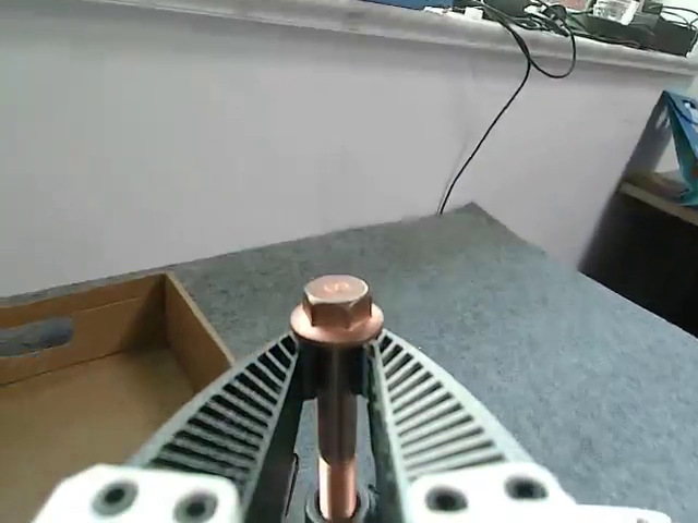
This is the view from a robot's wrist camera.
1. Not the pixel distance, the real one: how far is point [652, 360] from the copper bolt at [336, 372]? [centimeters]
54.3 cm
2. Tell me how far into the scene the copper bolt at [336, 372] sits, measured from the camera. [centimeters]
11.5 cm
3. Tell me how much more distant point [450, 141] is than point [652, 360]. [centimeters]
15.5 cm
